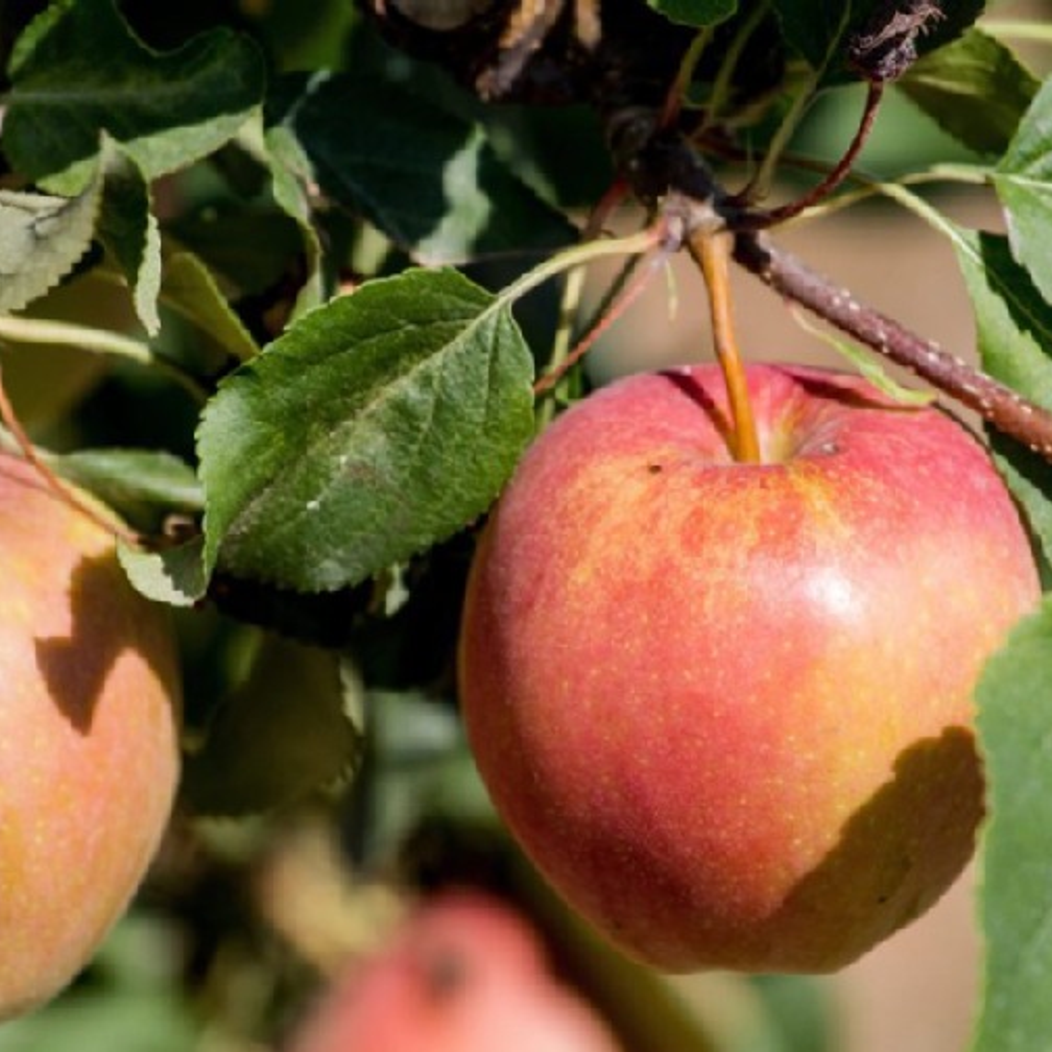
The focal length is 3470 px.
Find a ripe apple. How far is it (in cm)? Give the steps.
Position in the image: (744, 662)
Edge pixels: (694, 967), (790, 370)
Apparent span = sqrt((790 - 694)^2 + (967 - 370)^2) = 605 px
Physical span: about 7.5 cm
Distance from the camera = focal length * physical span / apparent span = 3470 * 7.5 / 605 = 43.0 cm
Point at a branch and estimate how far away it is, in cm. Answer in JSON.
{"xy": [948, 374], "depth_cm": 43.7}
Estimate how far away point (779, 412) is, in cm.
45.7
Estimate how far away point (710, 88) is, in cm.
46.7
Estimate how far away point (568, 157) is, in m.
0.625
